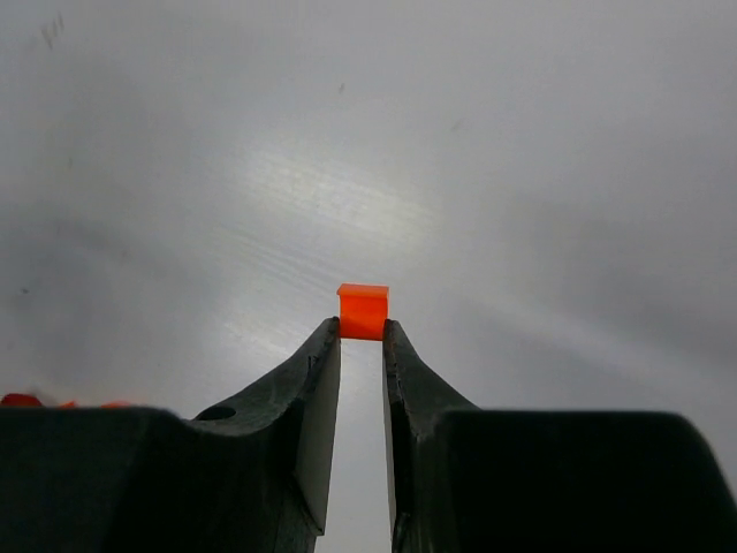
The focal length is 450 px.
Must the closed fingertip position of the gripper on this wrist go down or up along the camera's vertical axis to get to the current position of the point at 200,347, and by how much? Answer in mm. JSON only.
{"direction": "down", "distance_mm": 36}

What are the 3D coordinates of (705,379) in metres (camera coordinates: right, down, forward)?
(0.197, 0.063, 0.268)

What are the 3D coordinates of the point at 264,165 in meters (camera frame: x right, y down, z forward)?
(-0.081, -0.078, 0.323)

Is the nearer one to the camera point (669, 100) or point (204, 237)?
point (669, 100)

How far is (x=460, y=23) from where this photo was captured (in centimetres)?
29.1

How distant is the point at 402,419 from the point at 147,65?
39.3 cm

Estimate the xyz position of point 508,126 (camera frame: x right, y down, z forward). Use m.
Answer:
(0.083, -0.094, 0.287)

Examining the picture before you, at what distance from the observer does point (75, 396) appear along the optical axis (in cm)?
36.4

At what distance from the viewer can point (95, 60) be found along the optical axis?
350 millimetres

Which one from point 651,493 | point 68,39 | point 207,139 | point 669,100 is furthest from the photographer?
point 68,39

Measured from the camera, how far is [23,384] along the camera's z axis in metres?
0.374

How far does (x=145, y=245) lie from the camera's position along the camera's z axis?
346 mm

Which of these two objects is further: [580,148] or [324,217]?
[324,217]

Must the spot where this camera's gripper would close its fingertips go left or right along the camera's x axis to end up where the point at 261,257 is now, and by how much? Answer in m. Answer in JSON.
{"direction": "left", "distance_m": 0.078}

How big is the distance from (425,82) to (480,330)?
167 millimetres

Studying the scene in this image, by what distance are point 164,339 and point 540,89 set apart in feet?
1.050

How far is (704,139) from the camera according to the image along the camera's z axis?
0.866 feet

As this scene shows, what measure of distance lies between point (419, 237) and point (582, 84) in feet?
0.451

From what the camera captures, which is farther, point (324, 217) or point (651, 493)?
point (324, 217)

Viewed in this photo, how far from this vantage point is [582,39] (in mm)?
276

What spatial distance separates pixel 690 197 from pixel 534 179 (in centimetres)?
9.0

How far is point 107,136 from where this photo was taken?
35.0 centimetres

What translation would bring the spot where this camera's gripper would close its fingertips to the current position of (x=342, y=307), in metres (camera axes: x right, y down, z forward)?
(-0.006, -0.008, -0.005)

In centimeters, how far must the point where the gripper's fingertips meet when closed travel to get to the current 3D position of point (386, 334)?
1.7

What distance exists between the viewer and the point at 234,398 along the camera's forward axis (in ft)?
0.271

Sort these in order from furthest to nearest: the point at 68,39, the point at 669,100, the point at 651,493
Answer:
the point at 68,39 > the point at 669,100 > the point at 651,493

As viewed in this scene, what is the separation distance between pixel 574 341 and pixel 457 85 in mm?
180
